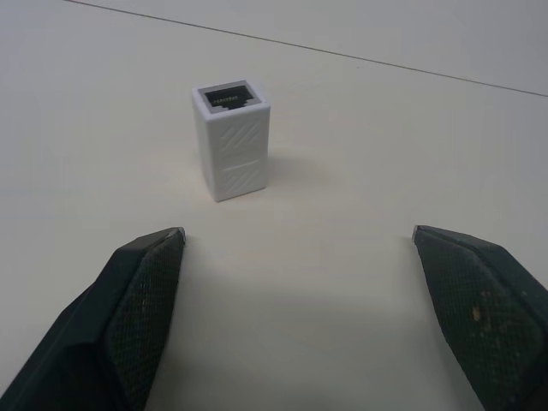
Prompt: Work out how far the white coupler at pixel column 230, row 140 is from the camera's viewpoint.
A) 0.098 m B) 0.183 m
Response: A

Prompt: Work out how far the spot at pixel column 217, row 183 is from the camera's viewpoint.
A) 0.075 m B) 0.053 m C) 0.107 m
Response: C

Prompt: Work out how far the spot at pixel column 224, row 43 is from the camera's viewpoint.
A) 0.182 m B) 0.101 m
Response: A

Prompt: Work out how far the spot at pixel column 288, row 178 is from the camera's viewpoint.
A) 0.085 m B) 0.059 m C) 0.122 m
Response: C

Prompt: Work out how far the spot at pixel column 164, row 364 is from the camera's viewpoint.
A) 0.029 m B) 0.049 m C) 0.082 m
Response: C

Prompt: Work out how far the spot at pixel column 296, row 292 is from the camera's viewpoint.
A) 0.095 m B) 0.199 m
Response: A

